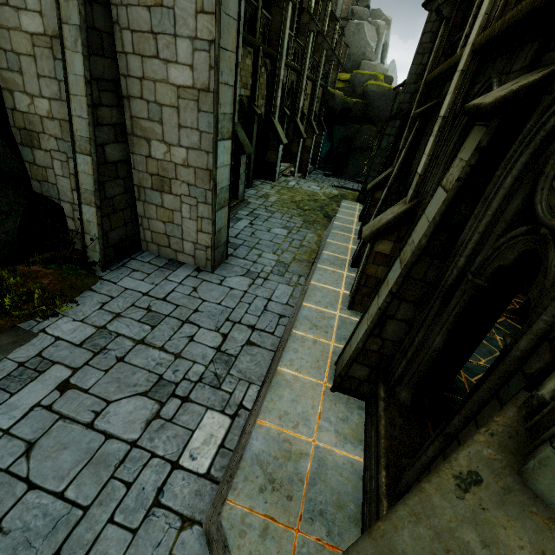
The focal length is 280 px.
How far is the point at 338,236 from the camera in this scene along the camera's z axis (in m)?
11.4

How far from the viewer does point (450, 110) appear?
15.8 feet

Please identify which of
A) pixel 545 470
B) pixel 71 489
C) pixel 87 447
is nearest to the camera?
pixel 545 470

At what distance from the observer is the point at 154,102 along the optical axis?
6.51 metres

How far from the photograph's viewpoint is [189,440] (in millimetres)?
4305

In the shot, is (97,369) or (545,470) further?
(97,369)

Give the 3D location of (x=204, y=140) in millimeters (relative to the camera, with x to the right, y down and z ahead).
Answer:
(-1744, -3272, 6605)

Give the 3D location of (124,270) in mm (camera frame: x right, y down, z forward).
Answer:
(-4285, -182, 7770)

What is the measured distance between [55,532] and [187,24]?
8.43m

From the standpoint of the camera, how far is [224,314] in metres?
6.86

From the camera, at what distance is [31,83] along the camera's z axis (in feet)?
21.5

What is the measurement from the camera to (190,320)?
6508mm

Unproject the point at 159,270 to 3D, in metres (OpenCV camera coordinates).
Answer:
(-3.39, -0.19, 8.02)

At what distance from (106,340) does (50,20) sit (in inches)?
269

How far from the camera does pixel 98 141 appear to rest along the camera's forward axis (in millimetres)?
6383

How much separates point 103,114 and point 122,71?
109 cm

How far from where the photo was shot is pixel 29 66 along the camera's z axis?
639cm

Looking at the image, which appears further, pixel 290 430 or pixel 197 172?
pixel 197 172

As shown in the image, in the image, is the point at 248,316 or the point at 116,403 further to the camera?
the point at 248,316

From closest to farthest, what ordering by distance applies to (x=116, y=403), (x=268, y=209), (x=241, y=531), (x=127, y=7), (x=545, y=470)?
(x=545, y=470)
(x=241, y=531)
(x=116, y=403)
(x=127, y=7)
(x=268, y=209)

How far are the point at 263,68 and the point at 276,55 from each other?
4.80 ft

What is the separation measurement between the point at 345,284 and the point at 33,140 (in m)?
9.22

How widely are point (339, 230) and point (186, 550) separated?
35.7 feet
